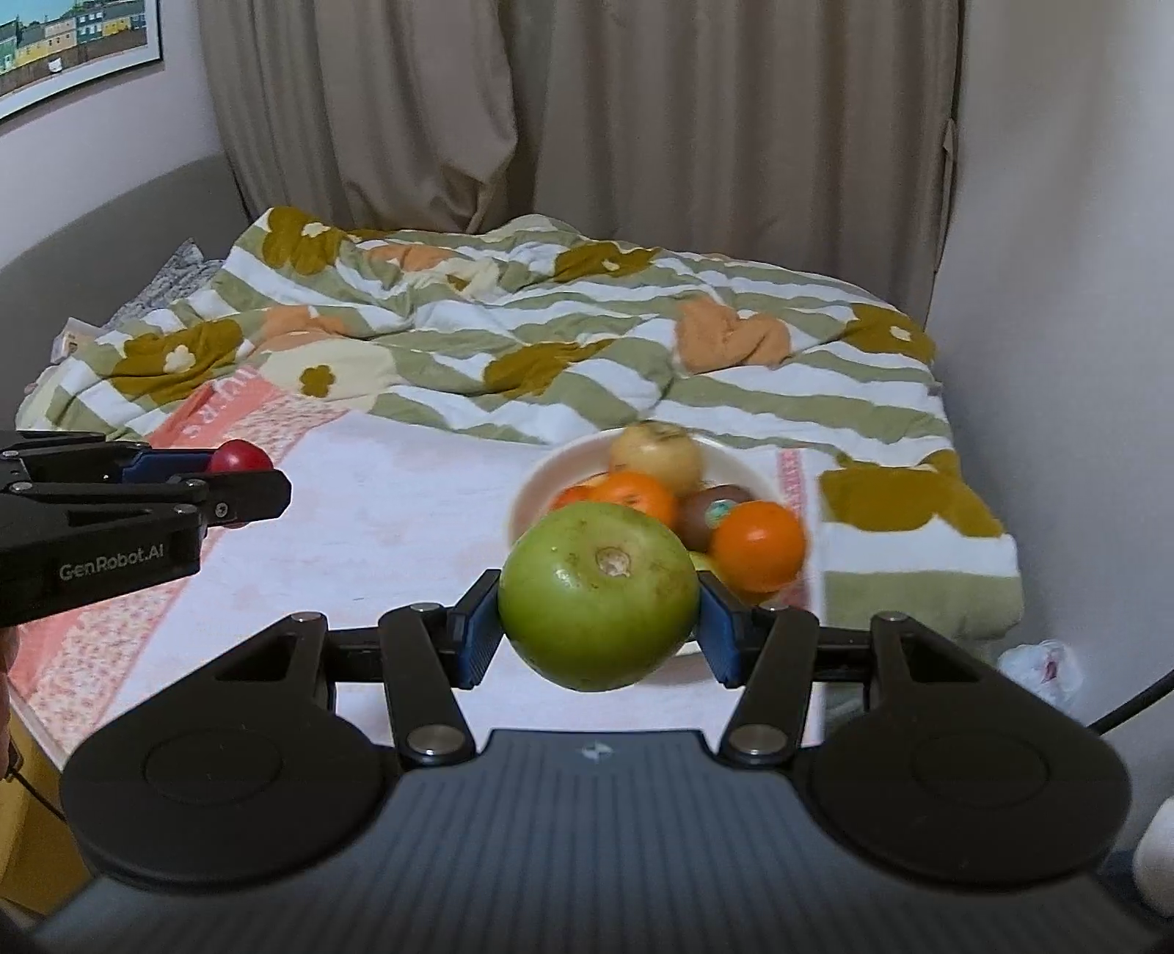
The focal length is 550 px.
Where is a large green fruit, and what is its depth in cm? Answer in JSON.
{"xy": [596, 591], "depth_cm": 11.0}
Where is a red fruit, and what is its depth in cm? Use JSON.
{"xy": [234, 455], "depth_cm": 17.4}
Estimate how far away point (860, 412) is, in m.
0.775
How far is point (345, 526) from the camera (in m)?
0.400
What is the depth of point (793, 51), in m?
0.963
